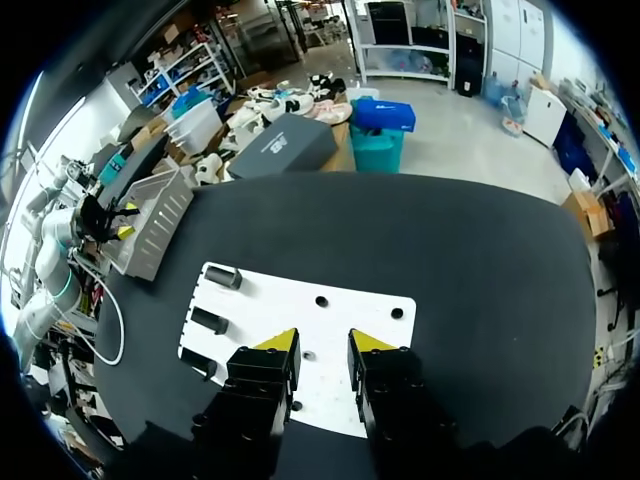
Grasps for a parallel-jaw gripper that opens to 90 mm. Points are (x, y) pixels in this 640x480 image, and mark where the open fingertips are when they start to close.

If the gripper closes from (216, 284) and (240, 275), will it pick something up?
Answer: No

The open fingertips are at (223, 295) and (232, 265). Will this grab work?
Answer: Yes

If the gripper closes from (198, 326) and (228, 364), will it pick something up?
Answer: No

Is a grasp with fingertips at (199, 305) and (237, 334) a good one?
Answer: Yes

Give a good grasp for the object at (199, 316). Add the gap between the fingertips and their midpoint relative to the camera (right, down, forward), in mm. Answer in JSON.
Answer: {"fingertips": [[210, 336], [219, 307]], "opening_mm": 43, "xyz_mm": [-142, 92, 237]}

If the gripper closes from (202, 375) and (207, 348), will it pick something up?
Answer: Yes

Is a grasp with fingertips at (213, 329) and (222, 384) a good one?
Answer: No

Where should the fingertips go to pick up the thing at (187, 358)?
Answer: [[200, 376], [209, 348]]

